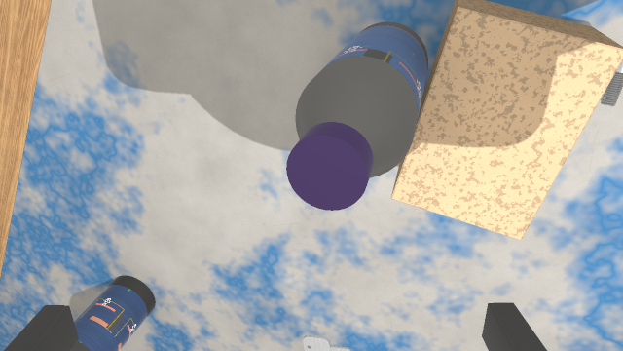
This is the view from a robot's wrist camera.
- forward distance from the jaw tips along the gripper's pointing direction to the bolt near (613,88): 0.178 meters.
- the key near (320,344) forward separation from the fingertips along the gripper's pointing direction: 0.250 meters.
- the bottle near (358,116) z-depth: 0.172 meters.
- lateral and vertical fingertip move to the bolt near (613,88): 0.181 meters to the right and 0.012 meters up.
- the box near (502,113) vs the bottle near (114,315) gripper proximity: The box.
